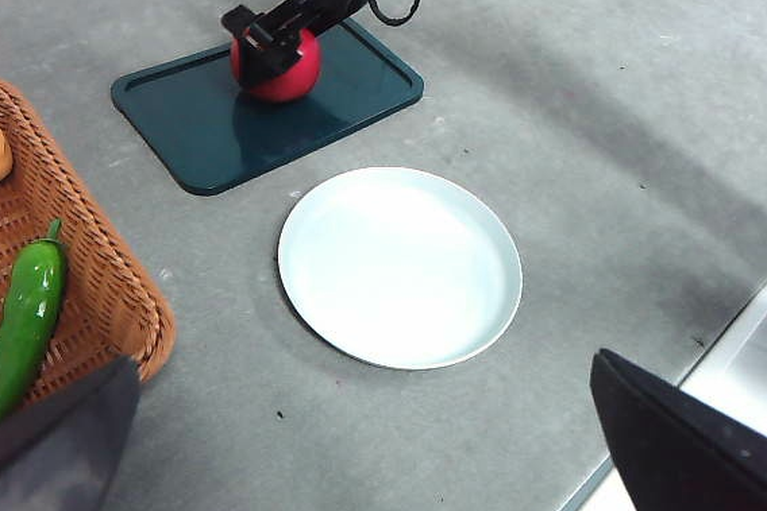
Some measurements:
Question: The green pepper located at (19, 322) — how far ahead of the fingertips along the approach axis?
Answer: 22.0 centimeters in the pointing direction.

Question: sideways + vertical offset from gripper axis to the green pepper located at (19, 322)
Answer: It's 21.0 centimeters to the left and 11.4 centimeters down.

